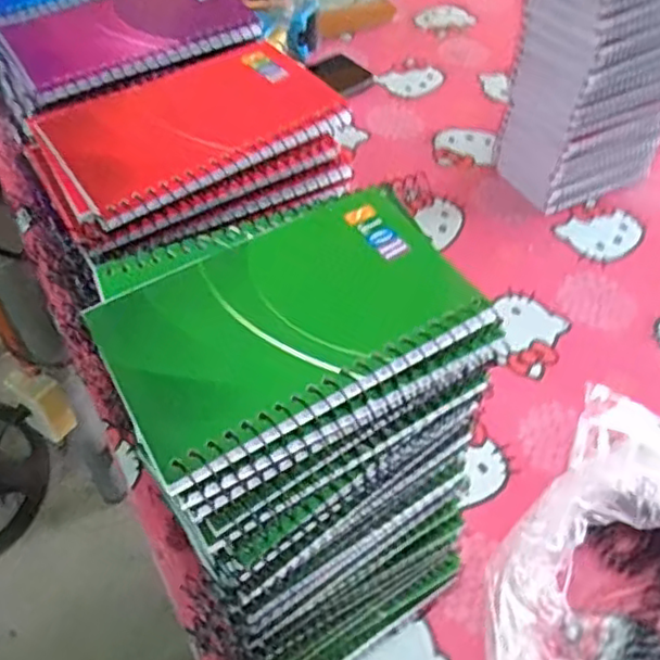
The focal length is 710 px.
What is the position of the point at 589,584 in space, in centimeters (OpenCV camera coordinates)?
(16.9, 16.5, 47.3)

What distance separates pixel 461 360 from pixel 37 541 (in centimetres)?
133.2

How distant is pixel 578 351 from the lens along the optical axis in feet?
1.968

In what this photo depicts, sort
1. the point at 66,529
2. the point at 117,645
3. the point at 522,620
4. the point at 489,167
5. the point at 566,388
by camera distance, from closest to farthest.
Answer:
the point at 522,620
the point at 566,388
the point at 489,167
the point at 117,645
the point at 66,529

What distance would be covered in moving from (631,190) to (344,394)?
587 millimetres

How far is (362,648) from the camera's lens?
0.449 metres

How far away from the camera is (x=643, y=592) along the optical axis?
0.469m

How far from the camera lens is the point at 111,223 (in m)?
0.299

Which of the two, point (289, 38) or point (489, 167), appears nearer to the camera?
point (489, 167)

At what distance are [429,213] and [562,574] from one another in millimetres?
382

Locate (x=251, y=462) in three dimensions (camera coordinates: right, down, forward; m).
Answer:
(-0.026, 0.044, 0.237)

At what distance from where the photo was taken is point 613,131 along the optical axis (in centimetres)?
65.4

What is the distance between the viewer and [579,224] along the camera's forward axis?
69.3 centimetres

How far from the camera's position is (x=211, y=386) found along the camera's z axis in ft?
0.834

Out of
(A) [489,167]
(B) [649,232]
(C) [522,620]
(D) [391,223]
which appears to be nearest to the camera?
(D) [391,223]

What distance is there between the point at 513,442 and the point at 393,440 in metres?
0.291

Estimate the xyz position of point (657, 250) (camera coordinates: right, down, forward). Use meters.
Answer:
(0.304, -0.075, 0.669)

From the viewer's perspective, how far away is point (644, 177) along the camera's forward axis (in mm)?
729

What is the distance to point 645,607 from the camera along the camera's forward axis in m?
0.463

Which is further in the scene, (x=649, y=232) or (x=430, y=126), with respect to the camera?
(x=430, y=126)

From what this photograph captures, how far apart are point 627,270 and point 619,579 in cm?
29.3

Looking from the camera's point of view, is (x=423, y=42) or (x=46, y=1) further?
(x=423, y=42)
